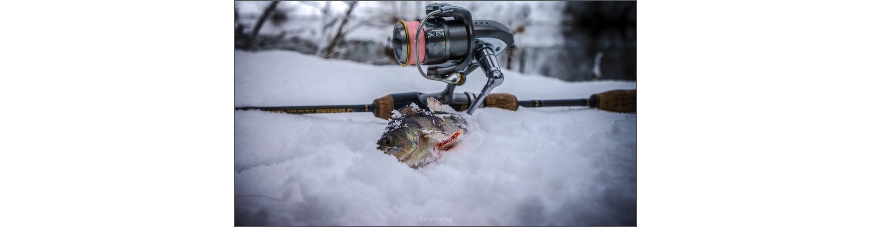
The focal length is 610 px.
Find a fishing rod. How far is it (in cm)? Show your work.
Pixel: (490, 101)
Edge pixels: (236, 107), (633, 101)
Size in the image = √((633 − 236)² + (107 − 101)²) = 397 px
Real size ≈ 44.0 cm
Depth = focal length × real size / size in the image = 610 × 44.0 / 397 = 67.6 cm
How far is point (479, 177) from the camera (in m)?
0.607
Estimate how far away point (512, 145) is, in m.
0.642
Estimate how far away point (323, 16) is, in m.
0.684
